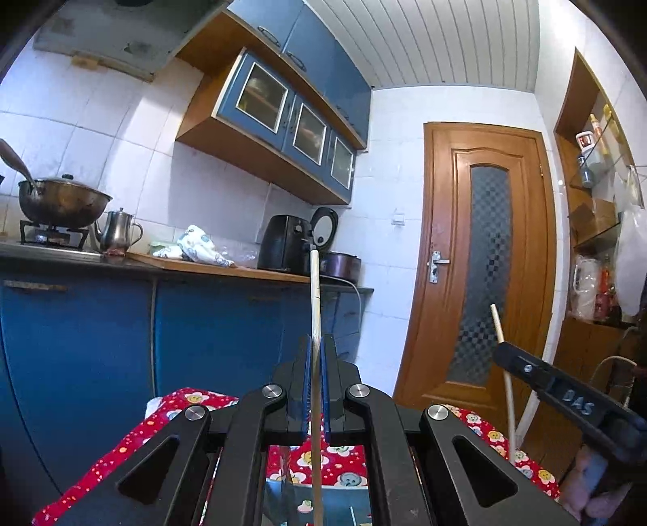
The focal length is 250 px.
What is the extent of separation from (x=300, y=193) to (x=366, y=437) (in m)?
1.565

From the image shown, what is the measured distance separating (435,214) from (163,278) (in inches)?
54.06

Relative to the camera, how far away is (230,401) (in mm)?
366

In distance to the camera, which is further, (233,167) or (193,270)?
(233,167)

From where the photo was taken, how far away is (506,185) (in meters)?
1.091

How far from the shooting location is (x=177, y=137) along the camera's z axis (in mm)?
830

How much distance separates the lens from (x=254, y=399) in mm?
74

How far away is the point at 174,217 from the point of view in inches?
36.63

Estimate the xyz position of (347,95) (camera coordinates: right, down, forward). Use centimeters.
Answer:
(18.8, -114.3, 126.6)

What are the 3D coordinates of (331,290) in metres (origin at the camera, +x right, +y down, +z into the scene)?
(0.060, 0.060, 1.101)

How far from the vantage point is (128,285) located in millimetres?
400

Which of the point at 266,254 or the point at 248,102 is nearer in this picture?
the point at 248,102

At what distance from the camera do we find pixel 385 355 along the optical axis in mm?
1430

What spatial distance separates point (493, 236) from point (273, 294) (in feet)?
3.982

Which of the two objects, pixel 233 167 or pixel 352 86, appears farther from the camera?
pixel 352 86

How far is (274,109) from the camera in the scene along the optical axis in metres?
0.915

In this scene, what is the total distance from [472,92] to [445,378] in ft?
6.457
